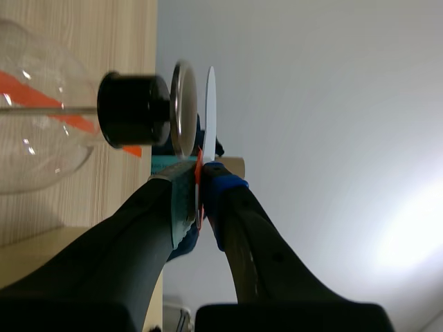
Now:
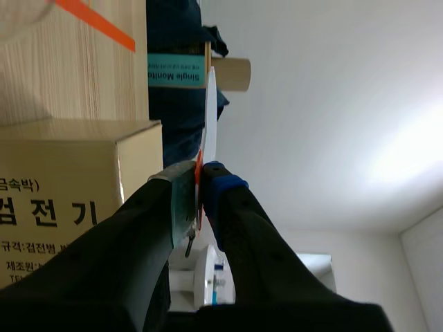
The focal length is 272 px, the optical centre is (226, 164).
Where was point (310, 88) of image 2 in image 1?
[303, 177]
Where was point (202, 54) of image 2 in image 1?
hidden
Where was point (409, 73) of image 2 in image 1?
[392, 162]
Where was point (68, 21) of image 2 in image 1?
[89, 142]
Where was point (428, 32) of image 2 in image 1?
[401, 128]
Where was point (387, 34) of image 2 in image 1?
[366, 130]
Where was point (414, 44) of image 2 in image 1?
[391, 138]
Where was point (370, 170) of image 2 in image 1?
[374, 255]
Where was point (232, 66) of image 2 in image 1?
[228, 164]
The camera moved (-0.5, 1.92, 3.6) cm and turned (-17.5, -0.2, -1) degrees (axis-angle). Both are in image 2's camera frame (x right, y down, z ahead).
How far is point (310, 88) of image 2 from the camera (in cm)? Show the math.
Same point in image 1: (303, 177)
Lens distortion: small
Without the rotation = (303, 177) rotated by (17.5, 0.2, 1) degrees = (307, 94)
Parallax in y = 94 - 88 = 6 px, too small to triangulate
Estimated depth: about 115.0 cm
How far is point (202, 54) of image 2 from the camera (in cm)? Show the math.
Same point in image 1: hidden, so can't triangulate
Estimated depth: about 58.4 cm
